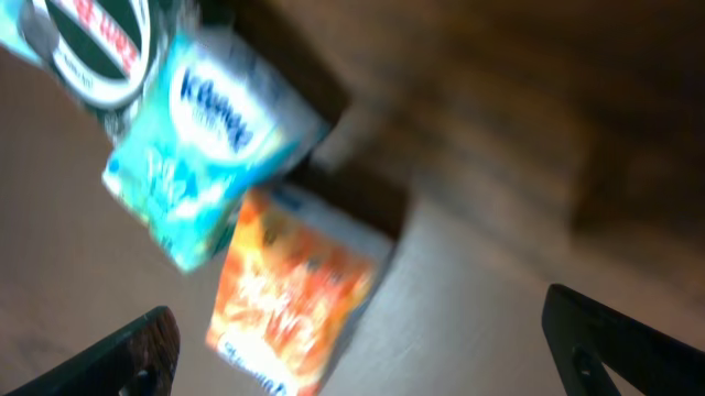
- L/R offset to the teal packet at (226, 128) from the tips? No need to be exact.
- 4 centimeters left
- How far must the jaws travel forward to reach the level of the teal packet at (226, 128)? No need to be exact.
- ~4 centimeters
- From the camera's perspective on the wrist, up or down to point at the teal packet at (226, 128)?
- Up
